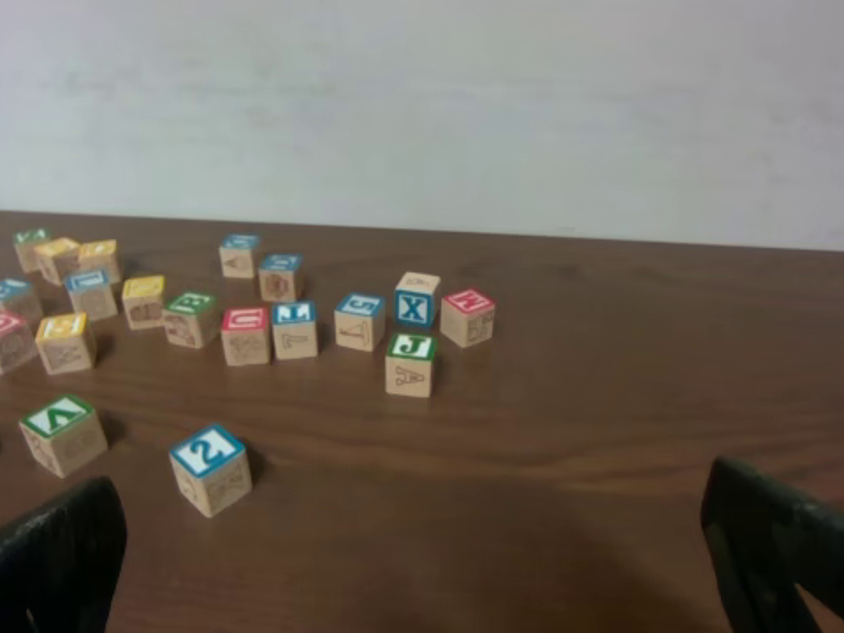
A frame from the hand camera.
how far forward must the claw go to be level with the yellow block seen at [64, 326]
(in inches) 11.2 inches.
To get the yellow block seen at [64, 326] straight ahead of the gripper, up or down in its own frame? Down.
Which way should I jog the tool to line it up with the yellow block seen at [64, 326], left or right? Left.
